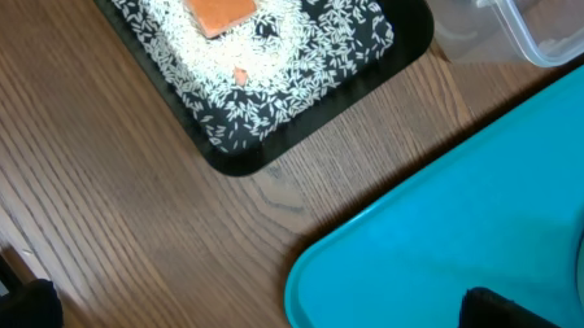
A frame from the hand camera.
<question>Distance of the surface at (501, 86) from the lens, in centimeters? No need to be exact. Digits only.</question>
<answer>37</answer>
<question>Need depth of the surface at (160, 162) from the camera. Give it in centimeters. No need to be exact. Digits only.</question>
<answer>30</answer>
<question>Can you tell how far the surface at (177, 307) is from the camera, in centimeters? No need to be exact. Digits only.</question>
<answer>32</answer>
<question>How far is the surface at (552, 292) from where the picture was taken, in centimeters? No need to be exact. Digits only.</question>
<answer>40</answer>
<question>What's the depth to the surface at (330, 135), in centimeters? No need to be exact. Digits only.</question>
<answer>33</answer>
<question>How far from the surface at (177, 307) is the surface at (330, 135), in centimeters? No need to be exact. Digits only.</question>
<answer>18</answer>
